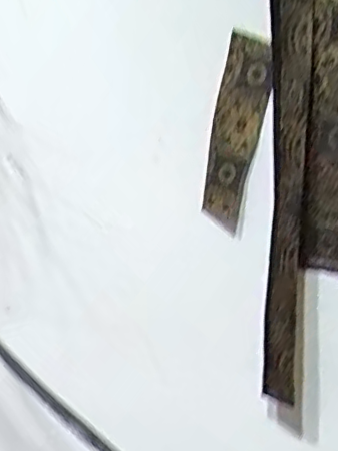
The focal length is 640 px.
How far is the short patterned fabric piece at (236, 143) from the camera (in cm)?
59.7
